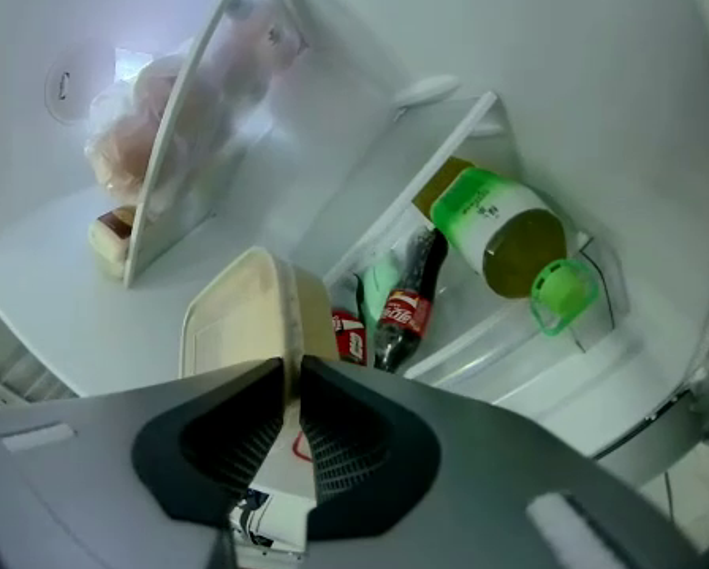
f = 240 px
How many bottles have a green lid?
There is one bottle with a green lid.

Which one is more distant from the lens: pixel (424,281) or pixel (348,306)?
pixel (348,306)

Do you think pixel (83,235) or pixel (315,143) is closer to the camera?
pixel (83,235)

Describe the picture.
A gripper holds a beige container inside an open fridge, with bagged food on a shelf and drink bottles in the door rack.

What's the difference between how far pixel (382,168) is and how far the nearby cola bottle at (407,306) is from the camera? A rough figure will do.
approximately 8cm

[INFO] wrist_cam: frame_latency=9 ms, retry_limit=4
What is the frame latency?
9 ms

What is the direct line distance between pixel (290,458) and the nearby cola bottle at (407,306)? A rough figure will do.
approximately 25cm

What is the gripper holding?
A beige container

